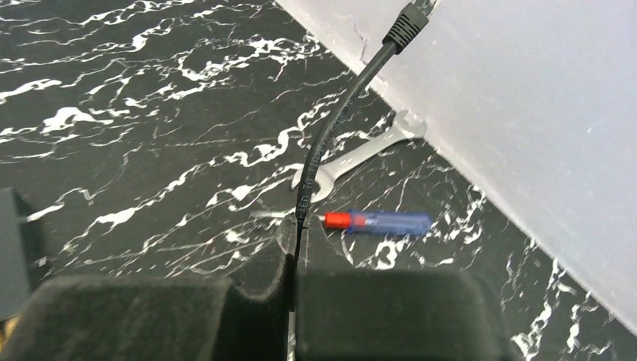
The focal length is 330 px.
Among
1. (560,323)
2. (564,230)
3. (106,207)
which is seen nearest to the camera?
(106,207)

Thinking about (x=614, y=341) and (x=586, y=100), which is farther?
(x=614, y=341)

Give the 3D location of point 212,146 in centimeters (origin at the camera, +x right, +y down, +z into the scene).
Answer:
(-11.4, -4.0, 34.8)

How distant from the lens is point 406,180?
39.7 cm

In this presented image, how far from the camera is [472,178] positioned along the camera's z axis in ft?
1.404

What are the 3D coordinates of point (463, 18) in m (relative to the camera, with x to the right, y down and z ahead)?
(0.164, -0.188, 0.367)

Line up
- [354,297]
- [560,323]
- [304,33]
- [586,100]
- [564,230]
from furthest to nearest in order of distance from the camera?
1. [304,33]
2. [564,230]
3. [560,323]
4. [586,100]
5. [354,297]

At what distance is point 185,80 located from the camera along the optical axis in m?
0.387

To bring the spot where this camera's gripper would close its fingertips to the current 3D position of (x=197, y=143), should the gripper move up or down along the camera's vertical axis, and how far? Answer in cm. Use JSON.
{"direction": "up", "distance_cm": 6.1}

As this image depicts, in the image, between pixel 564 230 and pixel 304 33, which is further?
pixel 304 33

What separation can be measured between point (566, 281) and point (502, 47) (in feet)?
0.921

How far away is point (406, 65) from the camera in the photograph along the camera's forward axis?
44.6 centimetres

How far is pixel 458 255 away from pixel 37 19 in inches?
21.72

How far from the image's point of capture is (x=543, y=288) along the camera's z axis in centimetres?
36.6

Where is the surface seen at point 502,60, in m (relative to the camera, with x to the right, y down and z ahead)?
(0.202, -0.136, 0.357)

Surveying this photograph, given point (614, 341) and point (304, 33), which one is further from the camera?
point (304, 33)

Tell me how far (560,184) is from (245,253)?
1.158 ft

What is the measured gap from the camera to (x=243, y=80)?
41.2 cm

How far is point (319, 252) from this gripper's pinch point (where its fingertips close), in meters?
0.054

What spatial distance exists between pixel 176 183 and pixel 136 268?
8.5 cm

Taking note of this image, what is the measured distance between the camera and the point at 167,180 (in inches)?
12.37

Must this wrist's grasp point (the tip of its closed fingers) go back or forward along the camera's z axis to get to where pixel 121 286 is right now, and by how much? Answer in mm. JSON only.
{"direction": "back", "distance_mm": 116}

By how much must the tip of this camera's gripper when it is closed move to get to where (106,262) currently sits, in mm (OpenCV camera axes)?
(-165, 46, 113)

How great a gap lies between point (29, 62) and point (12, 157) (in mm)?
124

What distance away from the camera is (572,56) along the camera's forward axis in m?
0.311

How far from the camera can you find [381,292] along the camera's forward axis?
0.107ft

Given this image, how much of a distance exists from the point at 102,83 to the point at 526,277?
52.1 cm
